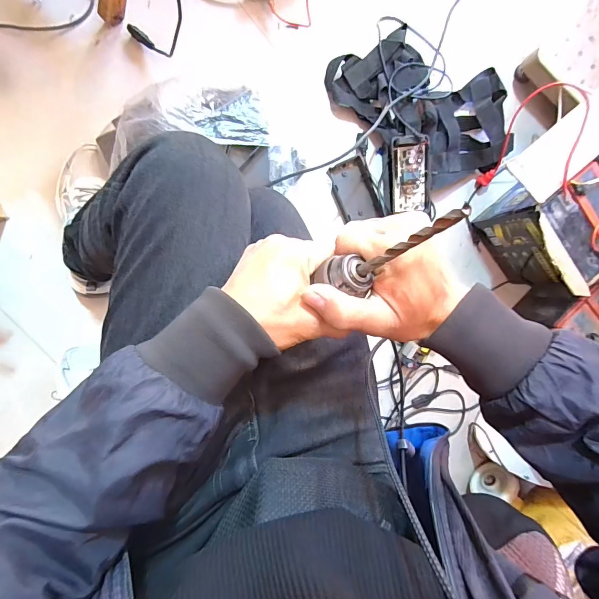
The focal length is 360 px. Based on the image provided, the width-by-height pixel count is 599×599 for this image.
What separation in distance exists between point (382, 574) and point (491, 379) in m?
0.156

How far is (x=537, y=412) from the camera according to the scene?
255 mm

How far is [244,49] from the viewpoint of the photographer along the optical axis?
776 mm

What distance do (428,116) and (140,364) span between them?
773 mm

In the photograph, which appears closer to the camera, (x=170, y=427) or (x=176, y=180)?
(x=170, y=427)

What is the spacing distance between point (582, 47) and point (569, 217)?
39.7 cm

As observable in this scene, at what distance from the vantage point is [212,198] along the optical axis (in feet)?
1.050

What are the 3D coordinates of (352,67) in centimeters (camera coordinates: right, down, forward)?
(11.1, -48.7, 74.9)

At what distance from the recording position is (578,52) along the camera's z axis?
75.4 centimetres

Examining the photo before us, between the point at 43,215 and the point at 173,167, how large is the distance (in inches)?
23.49

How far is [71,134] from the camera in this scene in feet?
2.385

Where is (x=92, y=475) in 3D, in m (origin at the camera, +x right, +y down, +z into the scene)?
(-0.126, 0.107, 0.218)

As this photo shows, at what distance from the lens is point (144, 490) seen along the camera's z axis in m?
0.243

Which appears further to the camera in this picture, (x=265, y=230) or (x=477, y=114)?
(x=477, y=114)

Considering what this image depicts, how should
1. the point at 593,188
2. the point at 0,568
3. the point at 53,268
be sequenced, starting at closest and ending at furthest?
the point at 0,568 → the point at 593,188 → the point at 53,268

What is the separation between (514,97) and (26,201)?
109.7 centimetres

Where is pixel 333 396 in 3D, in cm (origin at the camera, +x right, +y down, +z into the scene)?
(3.7, 10.6, 39.2)

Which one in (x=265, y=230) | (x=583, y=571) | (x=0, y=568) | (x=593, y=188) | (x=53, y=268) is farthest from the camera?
(x=53, y=268)

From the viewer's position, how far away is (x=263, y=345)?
10.47 inches

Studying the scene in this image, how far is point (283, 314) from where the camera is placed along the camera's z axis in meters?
0.265

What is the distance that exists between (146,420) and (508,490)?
0.900m

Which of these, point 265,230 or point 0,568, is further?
point 265,230

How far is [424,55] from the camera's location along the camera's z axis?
0.789 meters
